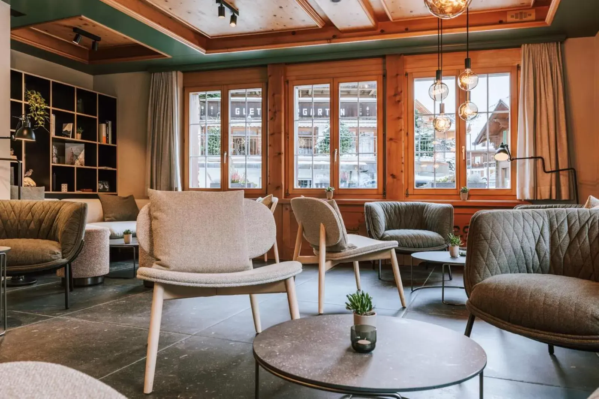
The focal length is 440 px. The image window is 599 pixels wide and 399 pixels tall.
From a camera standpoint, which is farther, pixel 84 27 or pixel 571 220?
pixel 84 27

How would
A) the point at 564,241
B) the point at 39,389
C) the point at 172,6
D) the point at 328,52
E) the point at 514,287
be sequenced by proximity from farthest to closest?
the point at 328,52
the point at 172,6
the point at 564,241
the point at 514,287
the point at 39,389

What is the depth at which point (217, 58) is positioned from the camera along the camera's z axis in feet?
20.1

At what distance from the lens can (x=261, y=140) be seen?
20.8 ft

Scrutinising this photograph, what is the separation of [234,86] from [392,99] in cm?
230

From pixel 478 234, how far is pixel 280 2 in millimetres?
3621

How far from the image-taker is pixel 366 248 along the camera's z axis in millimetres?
3260

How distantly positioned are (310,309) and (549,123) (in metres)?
3.68

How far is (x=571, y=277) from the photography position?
2061 mm

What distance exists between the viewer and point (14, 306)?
3.43m

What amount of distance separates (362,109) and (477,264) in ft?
13.6

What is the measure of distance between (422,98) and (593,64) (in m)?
1.93

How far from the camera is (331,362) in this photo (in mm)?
1317

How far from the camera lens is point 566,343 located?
163cm

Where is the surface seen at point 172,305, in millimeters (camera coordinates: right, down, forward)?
(-1013, 845, 3490)

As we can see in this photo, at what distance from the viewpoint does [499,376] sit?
207cm

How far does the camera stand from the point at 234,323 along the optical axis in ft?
9.71

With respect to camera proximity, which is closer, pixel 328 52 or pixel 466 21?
pixel 466 21

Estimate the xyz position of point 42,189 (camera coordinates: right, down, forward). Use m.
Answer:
(-2.96, -0.12, 5.06)

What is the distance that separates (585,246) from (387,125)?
382cm

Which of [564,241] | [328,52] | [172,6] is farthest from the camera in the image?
[328,52]

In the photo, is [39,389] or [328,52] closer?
[39,389]

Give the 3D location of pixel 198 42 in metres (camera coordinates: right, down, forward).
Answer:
(-1.33, -2.07, 5.77)
